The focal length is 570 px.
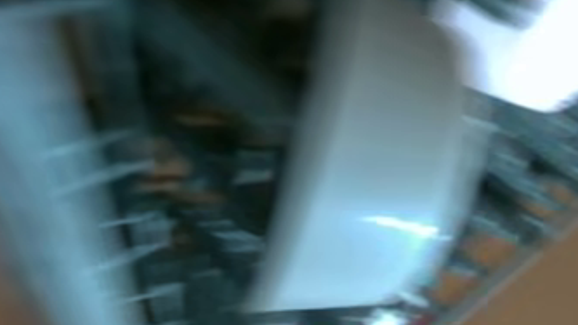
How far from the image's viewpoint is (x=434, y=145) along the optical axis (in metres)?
0.186

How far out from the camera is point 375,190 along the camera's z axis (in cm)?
17.5

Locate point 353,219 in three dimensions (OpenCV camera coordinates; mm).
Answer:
(21, 18, 176)

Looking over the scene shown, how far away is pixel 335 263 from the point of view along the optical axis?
18.3cm

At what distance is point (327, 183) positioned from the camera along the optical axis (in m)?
0.157

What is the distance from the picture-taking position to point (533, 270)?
88.2 centimetres

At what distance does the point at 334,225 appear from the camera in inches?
6.73

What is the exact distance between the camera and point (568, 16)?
0.703 feet

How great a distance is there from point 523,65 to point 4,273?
9.16 inches

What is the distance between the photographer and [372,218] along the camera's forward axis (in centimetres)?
18.2

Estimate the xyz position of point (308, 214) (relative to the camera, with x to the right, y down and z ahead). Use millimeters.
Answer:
(6, 15, 161)

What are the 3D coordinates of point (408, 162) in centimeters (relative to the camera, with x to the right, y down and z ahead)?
(3.9, 0.0, 17.9)

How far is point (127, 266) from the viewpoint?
26.5 cm
